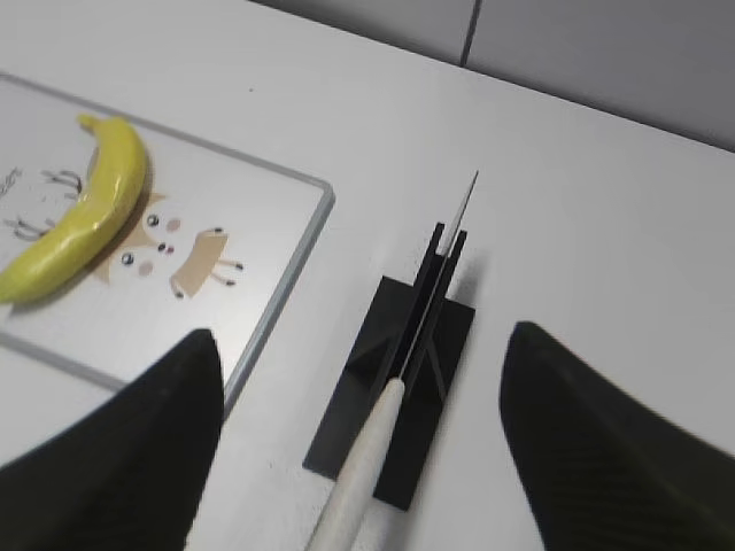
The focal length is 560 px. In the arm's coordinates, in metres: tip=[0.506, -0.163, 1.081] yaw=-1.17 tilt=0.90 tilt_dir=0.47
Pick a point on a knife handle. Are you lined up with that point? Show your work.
Knife handle: pixel (368, 460)
Where the gripper would land, going straight down: (394, 489)
Error right in the image ≈ -0.009 m
Error up in the image ≈ 0.002 m
Image right, in the arm's axes = (cos(yaw), sin(yaw)) = (cos(-1.17), sin(-1.17)) = (0.390, -0.921)
Image up, in the arm's axes = (-sin(yaw), cos(yaw)) = (0.921, 0.390)
Move = error right · image right + error up · image up = -0.009 · (0.390, -0.921) + 0.002 · (0.921, 0.390) = (-0.002, 0.009) m
New position = tip + move = (0.506, -0.163) + (-0.002, 0.009) = (0.504, -0.154) m
Distance to move = √((-0.002)² + 0.009²) = 0.009 m
Lined up (within 0.02 m)? 0.009 < 0.02, so yes
